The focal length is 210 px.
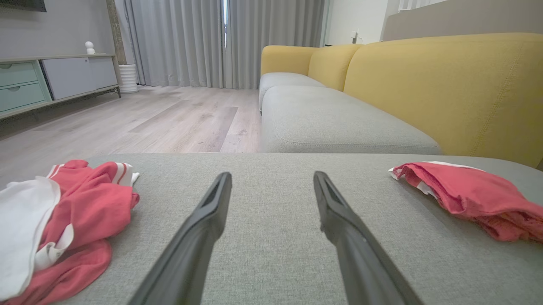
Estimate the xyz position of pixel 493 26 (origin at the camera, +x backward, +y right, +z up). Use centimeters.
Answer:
(-80.6, 93.3, 57.4)

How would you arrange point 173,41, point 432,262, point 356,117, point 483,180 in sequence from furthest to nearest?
point 173,41
point 356,117
point 483,180
point 432,262

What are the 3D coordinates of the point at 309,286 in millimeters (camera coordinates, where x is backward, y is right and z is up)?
(-176, 33, -108)

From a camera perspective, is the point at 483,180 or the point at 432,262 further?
the point at 483,180

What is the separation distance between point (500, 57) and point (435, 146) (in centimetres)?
29.1

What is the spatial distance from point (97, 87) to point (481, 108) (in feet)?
9.532

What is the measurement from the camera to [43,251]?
155mm

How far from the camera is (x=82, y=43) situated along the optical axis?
222.9cm

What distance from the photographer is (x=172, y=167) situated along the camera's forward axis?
1.147 feet

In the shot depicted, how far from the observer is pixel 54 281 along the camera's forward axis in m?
0.154

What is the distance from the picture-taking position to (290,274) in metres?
0.186

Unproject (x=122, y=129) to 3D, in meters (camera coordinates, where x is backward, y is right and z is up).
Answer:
(-1.547, -1.133, 0.246)

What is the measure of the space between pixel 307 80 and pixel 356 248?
2.045 metres

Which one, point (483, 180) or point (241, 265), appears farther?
point (483, 180)

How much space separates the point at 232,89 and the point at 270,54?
3.411 ft

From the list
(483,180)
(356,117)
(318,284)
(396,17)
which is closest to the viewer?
(318,284)

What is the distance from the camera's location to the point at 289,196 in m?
0.282

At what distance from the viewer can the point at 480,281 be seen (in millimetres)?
183

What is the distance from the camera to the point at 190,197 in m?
0.276

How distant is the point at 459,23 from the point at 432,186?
49.16 inches

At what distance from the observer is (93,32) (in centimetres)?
236.6

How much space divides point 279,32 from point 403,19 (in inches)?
87.90

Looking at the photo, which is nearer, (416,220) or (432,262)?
(432,262)
